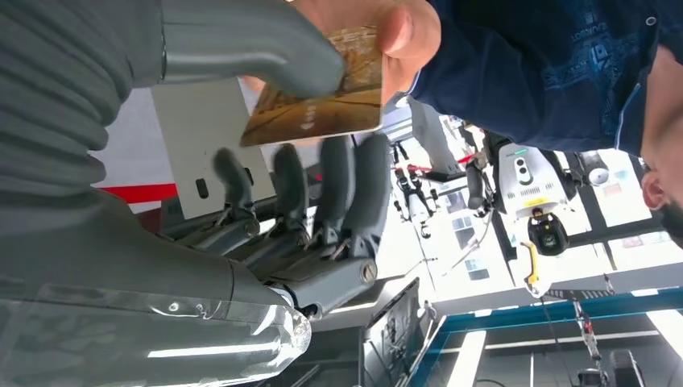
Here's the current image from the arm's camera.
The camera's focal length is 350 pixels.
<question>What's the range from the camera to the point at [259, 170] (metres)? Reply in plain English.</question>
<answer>I'd say 0.8 meters.</answer>
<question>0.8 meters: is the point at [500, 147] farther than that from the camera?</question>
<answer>yes</answer>
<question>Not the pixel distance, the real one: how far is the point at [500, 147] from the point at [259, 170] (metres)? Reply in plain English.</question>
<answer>It's about 1.4 meters.</answer>
